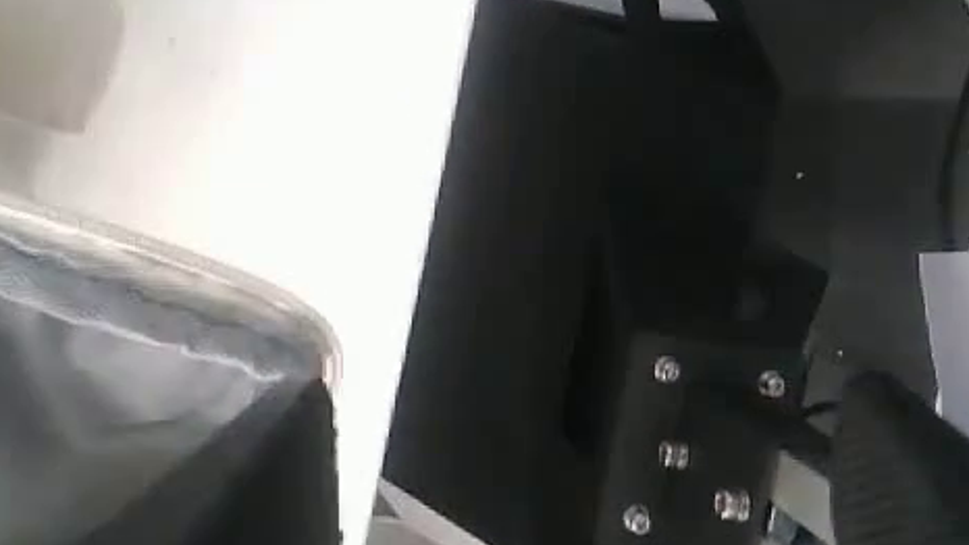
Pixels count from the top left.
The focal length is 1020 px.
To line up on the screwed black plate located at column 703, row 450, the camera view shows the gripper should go down.
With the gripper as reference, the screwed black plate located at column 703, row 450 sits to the right.
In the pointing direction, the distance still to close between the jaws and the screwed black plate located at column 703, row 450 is 6.9 inches.
